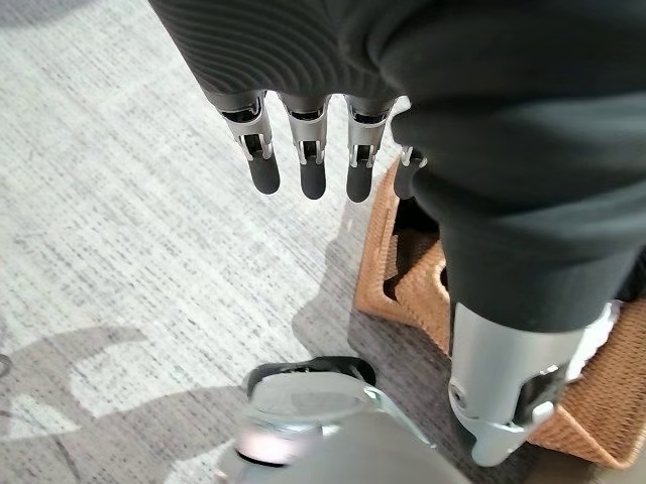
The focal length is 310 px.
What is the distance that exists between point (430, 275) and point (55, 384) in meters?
0.484

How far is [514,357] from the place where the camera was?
0.071m

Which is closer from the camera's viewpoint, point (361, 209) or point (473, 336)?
point (473, 336)

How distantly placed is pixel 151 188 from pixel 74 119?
161 millimetres

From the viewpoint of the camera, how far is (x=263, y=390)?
34.0 centimetres

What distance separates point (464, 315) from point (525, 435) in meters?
0.041

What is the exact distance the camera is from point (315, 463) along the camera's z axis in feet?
0.758

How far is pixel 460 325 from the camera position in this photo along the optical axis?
0.077 m

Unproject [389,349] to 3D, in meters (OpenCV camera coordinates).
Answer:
(0.095, 0.144, 0.508)

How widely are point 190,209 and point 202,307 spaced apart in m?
0.154

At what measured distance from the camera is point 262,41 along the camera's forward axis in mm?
73

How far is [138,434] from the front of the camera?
1.346 feet

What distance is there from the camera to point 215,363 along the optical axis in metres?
0.446

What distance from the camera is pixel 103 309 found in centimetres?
43.6

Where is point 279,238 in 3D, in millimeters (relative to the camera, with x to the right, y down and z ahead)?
(-83, -35, 510)

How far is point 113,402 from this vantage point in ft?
1.355

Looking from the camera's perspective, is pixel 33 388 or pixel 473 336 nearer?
pixel 473 336

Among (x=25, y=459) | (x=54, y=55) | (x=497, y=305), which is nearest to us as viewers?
(x=497, y=305)

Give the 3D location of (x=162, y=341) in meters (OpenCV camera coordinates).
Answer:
(-0.233, 0.113, 0.439)

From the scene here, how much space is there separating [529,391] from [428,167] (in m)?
0.058

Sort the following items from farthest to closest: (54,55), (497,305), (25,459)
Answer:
(54,55) → (25,459) → (497,305)

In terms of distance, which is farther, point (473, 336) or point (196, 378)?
point (196, 378)
